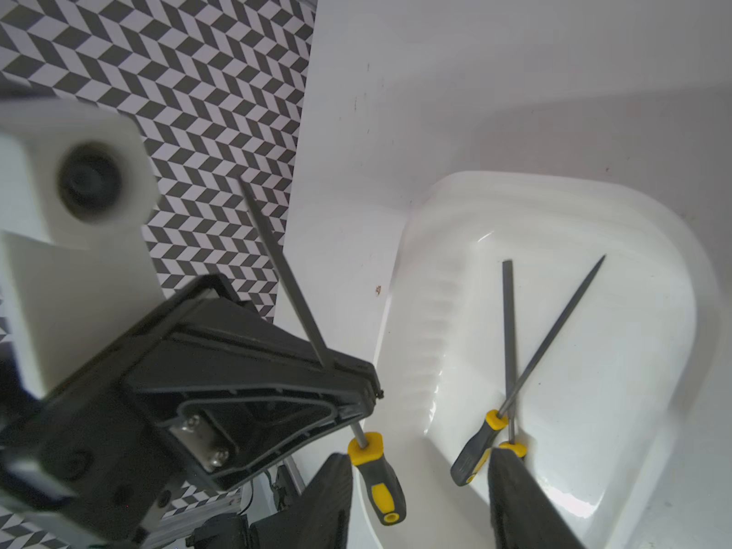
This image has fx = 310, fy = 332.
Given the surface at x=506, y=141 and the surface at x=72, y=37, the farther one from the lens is the surface at x=72, y=37.
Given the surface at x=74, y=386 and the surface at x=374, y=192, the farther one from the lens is the surface at x=374, y=192.
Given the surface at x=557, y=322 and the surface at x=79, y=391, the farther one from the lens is the surface at x=557, y=322.
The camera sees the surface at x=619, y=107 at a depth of 16.7 centimeters.
